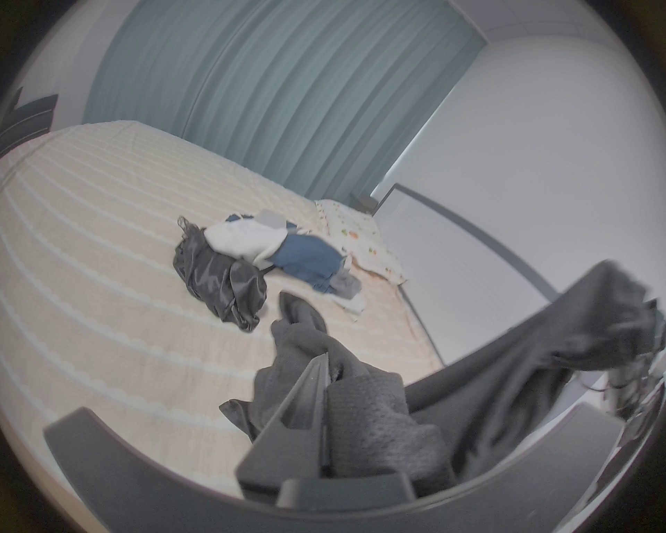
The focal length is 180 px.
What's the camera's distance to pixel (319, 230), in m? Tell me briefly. Along the camera's viewing axis, pixel (319, 230) is 0.829 meters out.
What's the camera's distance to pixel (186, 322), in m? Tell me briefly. Along the camera's viewing axis, pixel (186, 322) is 0.230 meters out.
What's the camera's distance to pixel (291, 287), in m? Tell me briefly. Along the camera's viewing axis, pixel (291, 287) is 0.447 meters out.
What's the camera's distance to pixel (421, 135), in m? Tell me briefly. Along the camera's viewing axis, pixel (421, 135) is 1.200 meters out.
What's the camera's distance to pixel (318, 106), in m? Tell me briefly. Along the camera's viewing axis, pixel (318, 106) is 1.087 meters out.
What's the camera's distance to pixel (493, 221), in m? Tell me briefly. Along the camera's viewing axis, pixel (493, 221) is 0.549 meters out.
